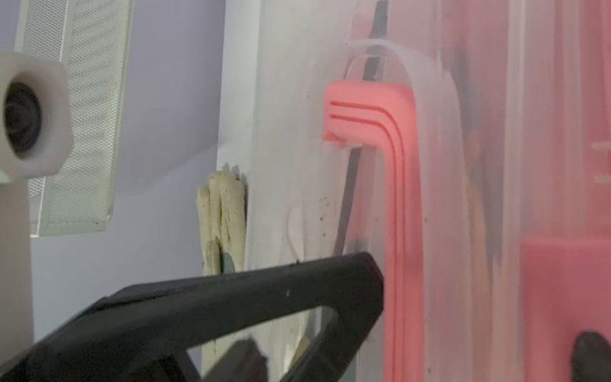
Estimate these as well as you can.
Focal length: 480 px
quick q: the point at (155,163) under 40cm from the cam? (Y/N)
=> N
Is the point at (440,370) more than 7cm from where the picture was taken? (Y/N)
=> Y
How far away does the point at (404,238) sit from the point where this was shot in centimetres?
=> About 13.5cm.
How much distance separates the camera from the point at (534,264) in centimetres?
=> Depth: 10.4cm.
